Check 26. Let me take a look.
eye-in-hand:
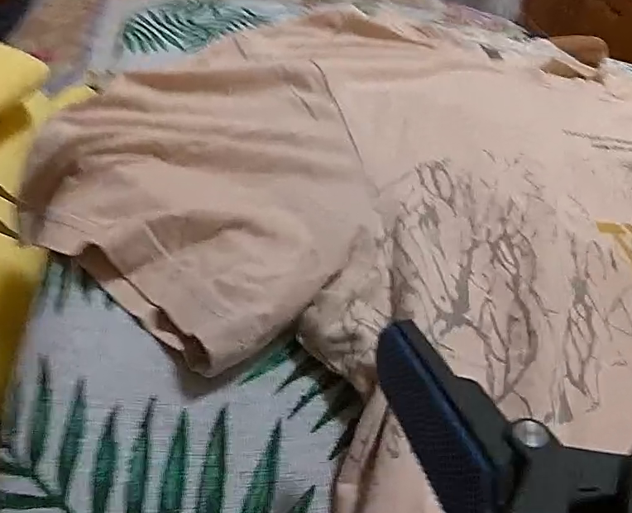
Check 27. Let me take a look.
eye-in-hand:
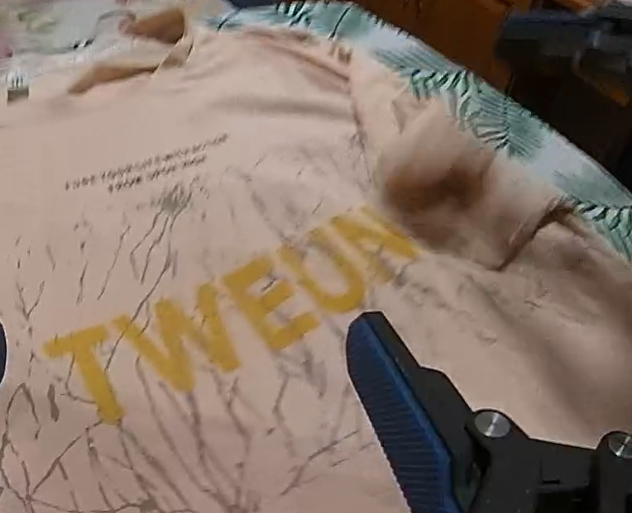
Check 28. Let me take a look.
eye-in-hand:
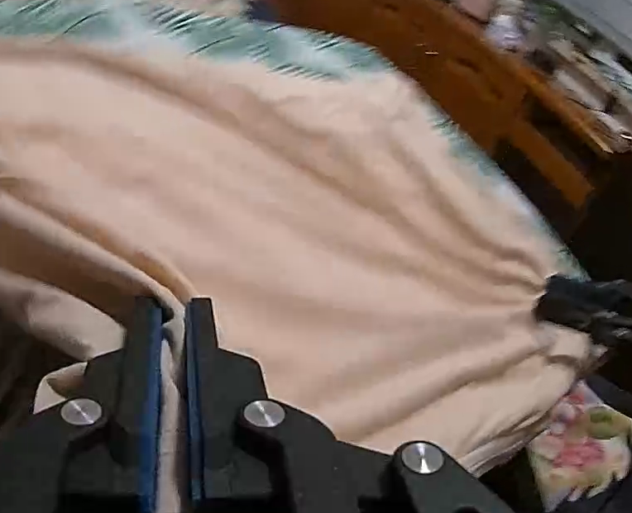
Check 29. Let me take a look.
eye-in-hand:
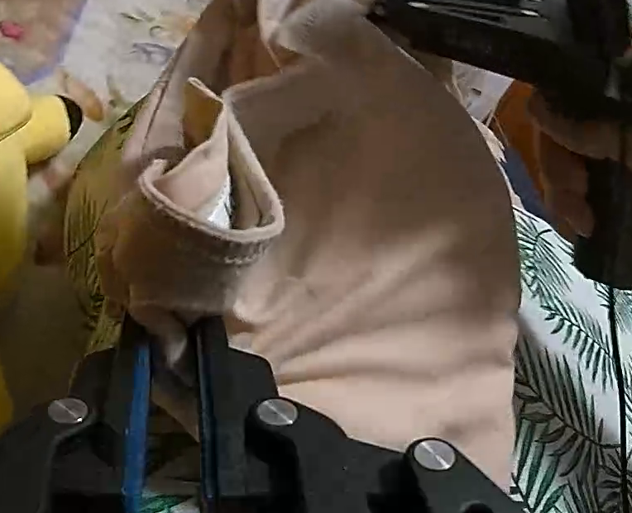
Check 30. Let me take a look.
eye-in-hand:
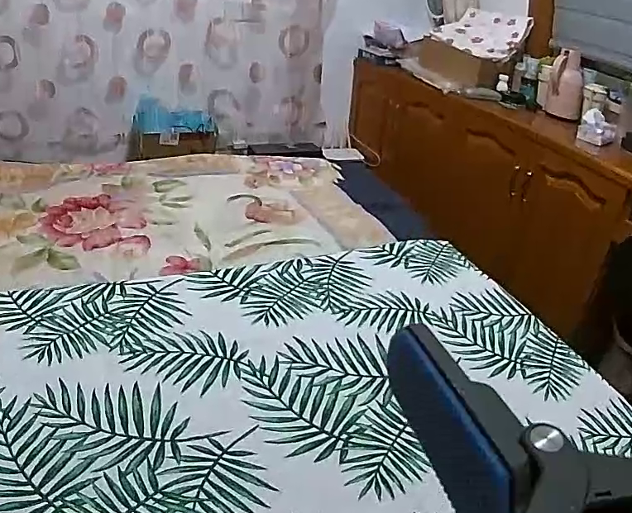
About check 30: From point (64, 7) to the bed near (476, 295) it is 185.2 cm.
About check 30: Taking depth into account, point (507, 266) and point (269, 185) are 86.4 cm apart.
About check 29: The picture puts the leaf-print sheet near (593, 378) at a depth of 28.6 cm.
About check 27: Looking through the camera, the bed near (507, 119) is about 41.1 cm away.
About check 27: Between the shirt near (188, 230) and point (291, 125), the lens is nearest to the shirt near (188, 230).
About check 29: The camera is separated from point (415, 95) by 18.4 cm.
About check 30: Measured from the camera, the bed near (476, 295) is 54.8 cm away.
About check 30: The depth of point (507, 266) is 167.6 cm.
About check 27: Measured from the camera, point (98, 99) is 30.8 cm away.
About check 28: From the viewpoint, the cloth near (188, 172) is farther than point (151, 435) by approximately 19.8 cm.
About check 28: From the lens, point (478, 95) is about 145.7 cm away.
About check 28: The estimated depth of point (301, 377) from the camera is 22.1 cm.
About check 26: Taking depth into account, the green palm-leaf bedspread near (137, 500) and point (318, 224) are 12.3 cm apart.
